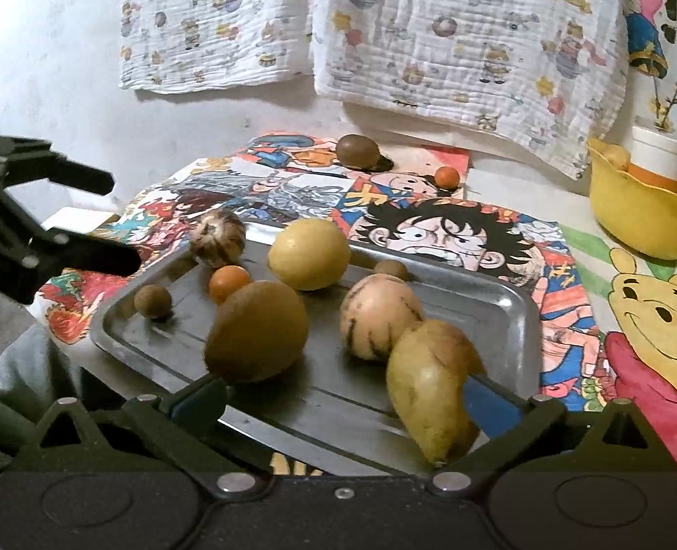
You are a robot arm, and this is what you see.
- Which has the larger depth value, the point at (389, 491) or the point at (578, 180)? Tell me briefly.
- It's the point at (578, 180).
- Please estimate how far the point at (544, 146) lies from the point at (64, 208). Answer in centimeters. Tell me briefly.
- Around 144.4 centimeters, point to point.
- How far back from the lens is the point at (71, 318)? Answer in centimeters. Tell me briefly.
- Somewhere near 25.7 centimeters.
- How far from the point at (214, 129) is the point at (578, 180)? Answer in centimeters. Tell me briefly.
- 68.3 centimeters or so.
- Quick sanity check: the point at (316, 157) more than 40 centimeters out from the camera? Write 1 for yes and 0 for no.
- 1
- What is the true 3D distance from the point at (389, 491) to the point at (71, 318)? Answer in centimeters. Tell me briefly.
- Close to 31.6 centimeters.
- what is the distance from camera to the point at (214, 129) minus the distance to the point at (544, 146)
Answer in centimeters. Tell me briefly.
- The gap is 23.9 centimeters.
